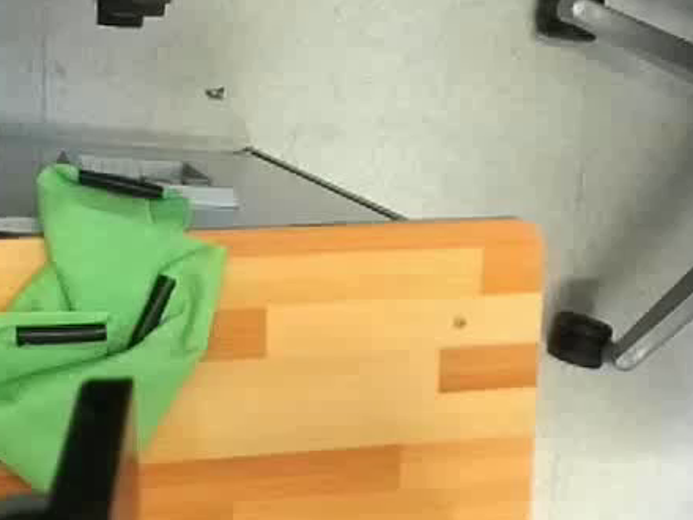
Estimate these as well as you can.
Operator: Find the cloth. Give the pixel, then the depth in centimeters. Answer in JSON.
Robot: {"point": [118, 249], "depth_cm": 61}
